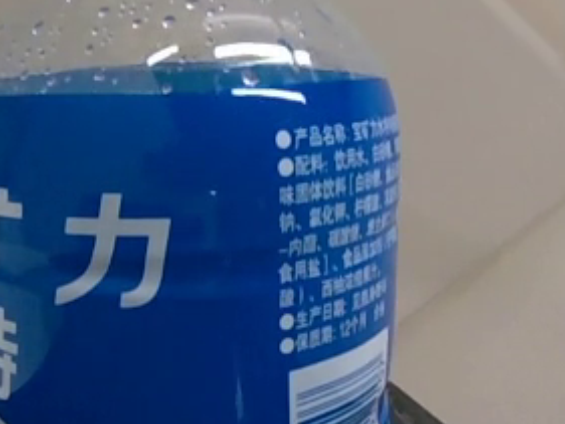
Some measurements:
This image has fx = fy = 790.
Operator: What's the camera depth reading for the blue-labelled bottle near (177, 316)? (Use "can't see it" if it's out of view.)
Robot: Roughly 8.8 cm
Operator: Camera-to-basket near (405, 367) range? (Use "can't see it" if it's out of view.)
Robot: can't see it
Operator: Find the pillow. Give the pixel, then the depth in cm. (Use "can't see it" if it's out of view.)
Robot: can't see it
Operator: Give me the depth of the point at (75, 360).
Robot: Roughly 9.0 cm
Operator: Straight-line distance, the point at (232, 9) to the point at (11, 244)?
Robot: Roughly 3.9 cm
